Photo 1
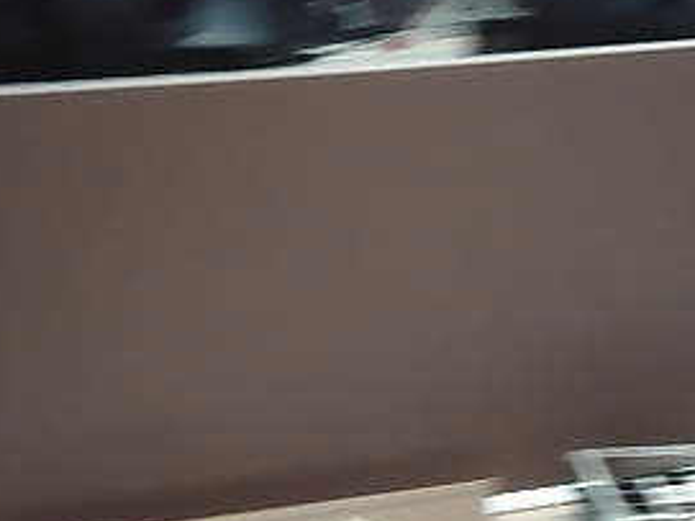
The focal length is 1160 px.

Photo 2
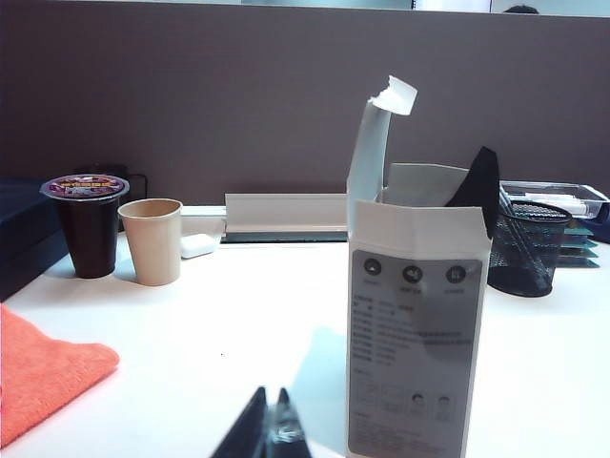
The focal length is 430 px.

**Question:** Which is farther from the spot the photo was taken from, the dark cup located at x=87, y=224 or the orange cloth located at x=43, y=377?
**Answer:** dark cup

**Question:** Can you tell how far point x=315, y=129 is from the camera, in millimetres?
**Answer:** 740

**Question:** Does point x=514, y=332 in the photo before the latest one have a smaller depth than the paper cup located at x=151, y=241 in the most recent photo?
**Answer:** No

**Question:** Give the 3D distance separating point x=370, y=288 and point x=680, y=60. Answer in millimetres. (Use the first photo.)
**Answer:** 258

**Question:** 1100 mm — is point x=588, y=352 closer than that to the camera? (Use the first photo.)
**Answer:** Yes

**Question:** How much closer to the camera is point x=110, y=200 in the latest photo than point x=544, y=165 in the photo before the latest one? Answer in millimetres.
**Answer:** 284

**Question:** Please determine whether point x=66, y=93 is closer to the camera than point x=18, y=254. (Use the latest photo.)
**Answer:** No

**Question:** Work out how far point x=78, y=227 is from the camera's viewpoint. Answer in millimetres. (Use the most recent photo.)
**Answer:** 516

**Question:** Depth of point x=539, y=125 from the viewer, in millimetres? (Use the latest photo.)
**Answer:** 766

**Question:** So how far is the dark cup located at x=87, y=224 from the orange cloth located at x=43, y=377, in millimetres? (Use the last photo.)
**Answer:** 208

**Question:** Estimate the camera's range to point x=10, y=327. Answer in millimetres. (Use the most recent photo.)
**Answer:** 431

